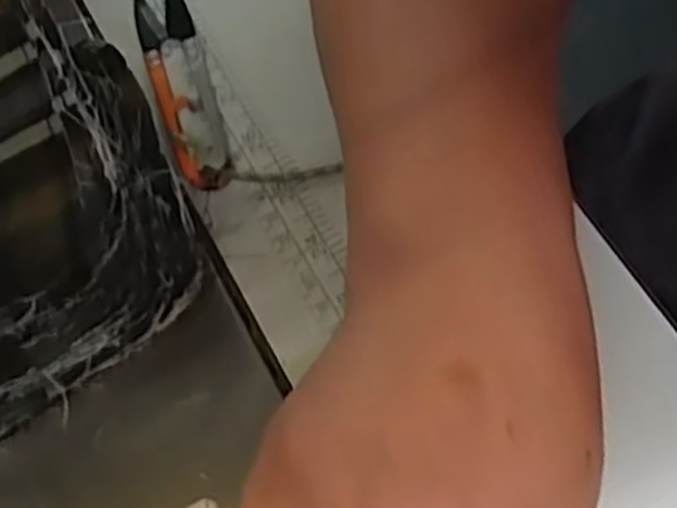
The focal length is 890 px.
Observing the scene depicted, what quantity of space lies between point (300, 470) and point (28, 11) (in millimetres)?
162

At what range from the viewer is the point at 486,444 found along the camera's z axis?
0.669ft

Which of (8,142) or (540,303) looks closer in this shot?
(540,303)

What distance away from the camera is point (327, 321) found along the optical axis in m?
0.306

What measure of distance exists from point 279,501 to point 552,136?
0.127m

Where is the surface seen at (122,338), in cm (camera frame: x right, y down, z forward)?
(-6.6, 2.6, 27.4)

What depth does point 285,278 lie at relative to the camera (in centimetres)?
31.2

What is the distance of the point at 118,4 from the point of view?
365 millimetres

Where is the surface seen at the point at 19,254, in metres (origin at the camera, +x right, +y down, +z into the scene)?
(-0.087, 0.000, 0.245)

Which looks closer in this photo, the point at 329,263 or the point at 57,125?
the point at 57,125

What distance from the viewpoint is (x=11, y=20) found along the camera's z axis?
26.9 cm

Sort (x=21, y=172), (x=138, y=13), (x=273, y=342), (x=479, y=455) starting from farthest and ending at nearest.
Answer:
(x=138, y=13) → (x=273, y=342) → (x=21, y=172) → (x=479, y=455)

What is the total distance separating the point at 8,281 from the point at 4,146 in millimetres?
46

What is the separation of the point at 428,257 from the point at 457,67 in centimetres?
7.2

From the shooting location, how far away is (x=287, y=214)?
1.060 feet

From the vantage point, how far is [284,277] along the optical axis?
31.2cm

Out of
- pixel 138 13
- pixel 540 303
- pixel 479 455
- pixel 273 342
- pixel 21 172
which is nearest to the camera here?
pixel 479 455

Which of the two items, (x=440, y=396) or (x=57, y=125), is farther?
(x=57, y=125)

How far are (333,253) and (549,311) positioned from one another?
108 mm

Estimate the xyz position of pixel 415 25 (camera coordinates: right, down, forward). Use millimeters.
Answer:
(24, -70, 277)

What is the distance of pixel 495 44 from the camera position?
0.274m

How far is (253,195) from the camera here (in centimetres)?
32.7

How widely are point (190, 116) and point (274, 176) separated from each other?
0.045 meters
